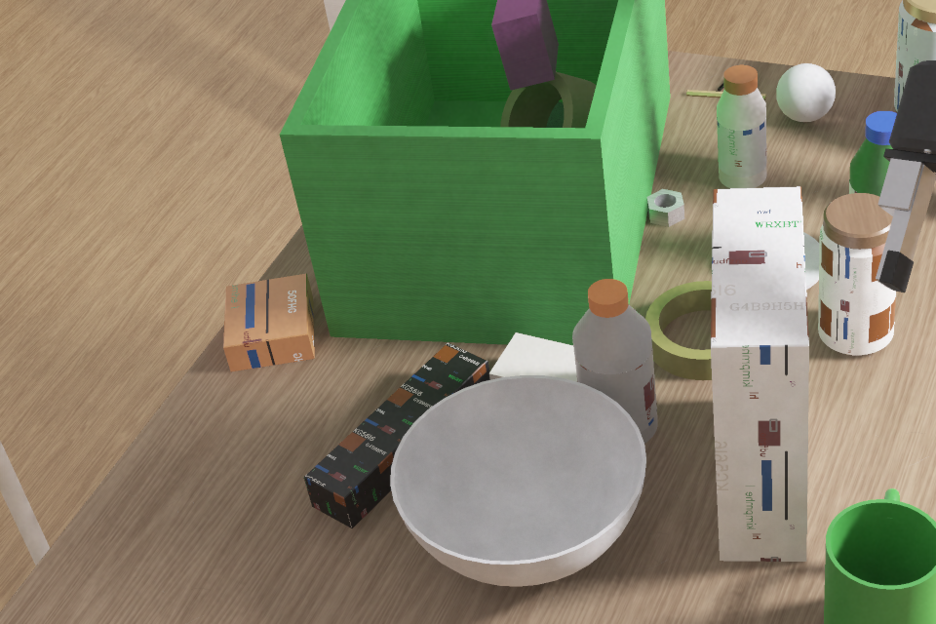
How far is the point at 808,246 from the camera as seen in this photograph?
4.683ft

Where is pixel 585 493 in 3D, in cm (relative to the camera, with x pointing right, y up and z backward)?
(9.1, -14.0, -123.5)

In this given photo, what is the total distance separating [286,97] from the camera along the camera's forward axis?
322.5 centimetres

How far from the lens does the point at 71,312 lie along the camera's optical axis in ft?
9.159

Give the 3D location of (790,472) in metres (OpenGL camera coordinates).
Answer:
(0.223, -0.111, -1.107)

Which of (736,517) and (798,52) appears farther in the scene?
(798,52)

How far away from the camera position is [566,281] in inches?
52.14

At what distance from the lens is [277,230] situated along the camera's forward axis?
289.2 cm

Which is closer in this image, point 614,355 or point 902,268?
point 902,268

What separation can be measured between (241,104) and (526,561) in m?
2.255

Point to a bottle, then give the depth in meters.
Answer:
[741,130], 1.462 meters

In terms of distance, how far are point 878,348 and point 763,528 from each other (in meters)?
0.241

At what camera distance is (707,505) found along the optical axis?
4.006 ft

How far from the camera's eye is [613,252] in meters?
1.308

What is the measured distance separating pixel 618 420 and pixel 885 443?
215 millimetres

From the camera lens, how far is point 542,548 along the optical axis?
1.205 meters

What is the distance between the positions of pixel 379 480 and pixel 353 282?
0.654ft

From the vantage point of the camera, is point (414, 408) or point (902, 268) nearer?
point (902, 268)
